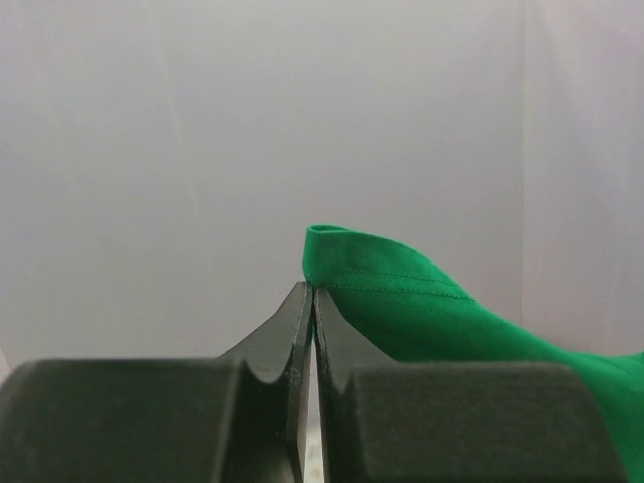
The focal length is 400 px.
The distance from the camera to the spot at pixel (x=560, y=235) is 96.7 centimeters.
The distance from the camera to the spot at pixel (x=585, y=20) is 79.9 centimeters.
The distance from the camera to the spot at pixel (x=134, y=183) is 71.8 centimeters.
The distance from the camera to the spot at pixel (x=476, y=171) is 97.3 centimeters.
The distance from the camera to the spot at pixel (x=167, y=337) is 80.0 centimeters.
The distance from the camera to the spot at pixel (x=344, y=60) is 79.8 centimeters.
